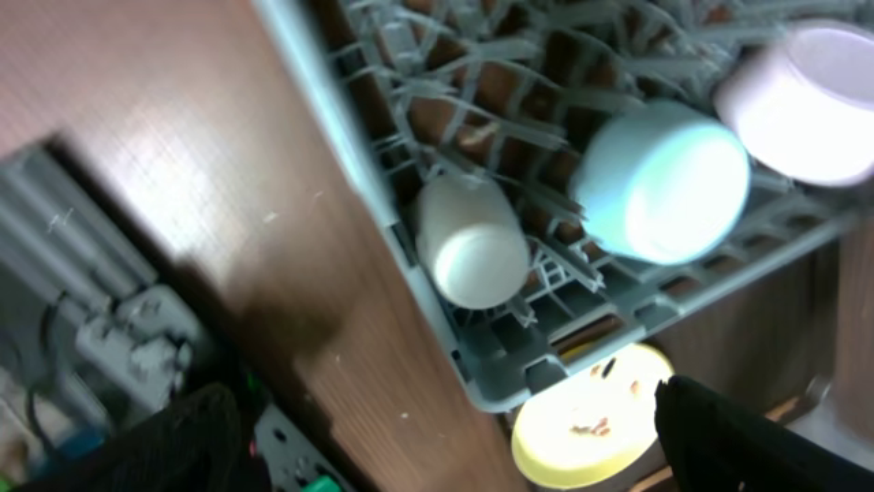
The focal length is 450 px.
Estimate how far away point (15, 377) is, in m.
0.27
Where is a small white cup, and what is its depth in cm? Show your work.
Position in the image: (471, 245)
Opposite edges: (422, 260), (516, 220)
Size in the image = √((516 - 422)² + (260 - 220)²) = 102 px
Real size ≈ 6.2 cm
Distance from the camera = focal length · real size / size in the image = 450 · 6.2 / 102 = 27.4 cm
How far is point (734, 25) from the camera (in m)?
0.32
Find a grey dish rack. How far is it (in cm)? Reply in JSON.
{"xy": [665, 45], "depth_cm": 33.3}
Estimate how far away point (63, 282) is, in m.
0.28
